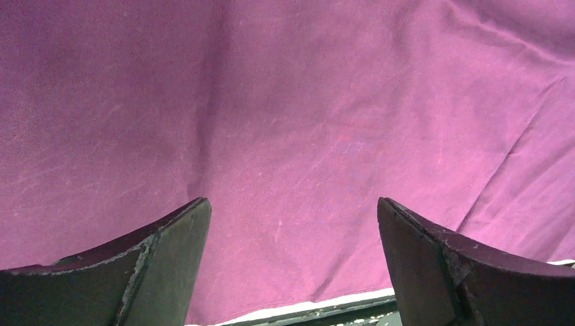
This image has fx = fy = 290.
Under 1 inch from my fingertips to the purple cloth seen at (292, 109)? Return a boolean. false
